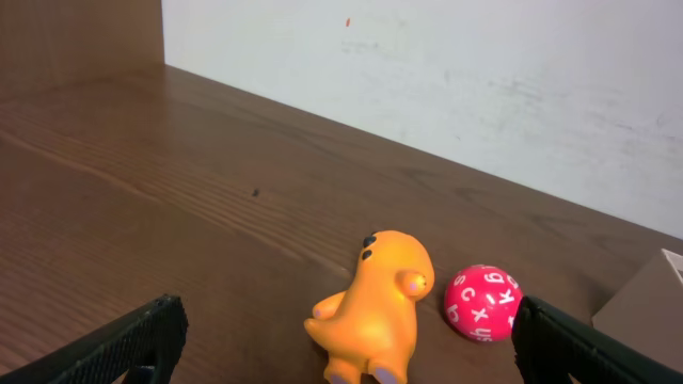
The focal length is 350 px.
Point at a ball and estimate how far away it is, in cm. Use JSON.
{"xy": [485, 294], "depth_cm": 28.2}
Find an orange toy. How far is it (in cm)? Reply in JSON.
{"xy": [364, 324], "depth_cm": 22.1}
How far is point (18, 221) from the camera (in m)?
0.30
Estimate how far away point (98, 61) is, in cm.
55.3
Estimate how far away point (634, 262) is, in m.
0.47
